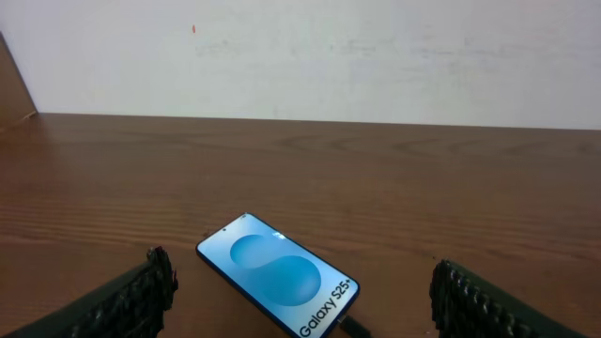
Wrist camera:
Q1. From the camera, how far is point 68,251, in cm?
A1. about 31.1 cm

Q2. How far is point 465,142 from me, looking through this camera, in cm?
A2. about 55.1 cm

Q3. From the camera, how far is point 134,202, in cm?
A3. about 38.2 cm

